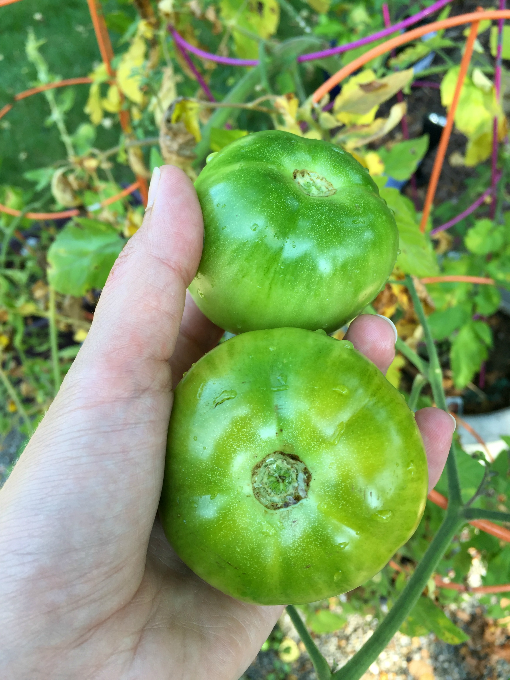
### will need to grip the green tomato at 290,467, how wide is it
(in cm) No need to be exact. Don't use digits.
eight centimetres

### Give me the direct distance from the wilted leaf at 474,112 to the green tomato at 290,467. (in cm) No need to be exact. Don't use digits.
twenty-four centimetres

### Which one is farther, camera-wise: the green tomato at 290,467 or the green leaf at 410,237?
the green leaf

